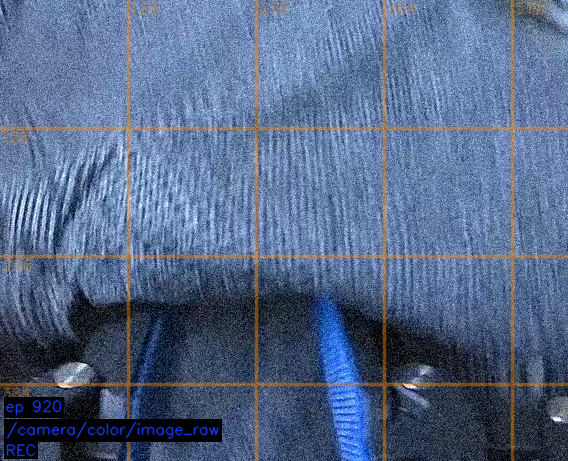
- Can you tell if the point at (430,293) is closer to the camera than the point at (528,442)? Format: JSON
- {"answer": false}
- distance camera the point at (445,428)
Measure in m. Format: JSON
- {"answer_m": 0.072}
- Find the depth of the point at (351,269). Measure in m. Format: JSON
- {"answer_m": 0.112}
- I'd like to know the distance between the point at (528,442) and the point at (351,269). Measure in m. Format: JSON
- {"answer_m": 0.056}
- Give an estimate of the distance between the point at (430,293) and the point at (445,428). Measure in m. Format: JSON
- {"answer_m": 0.044}
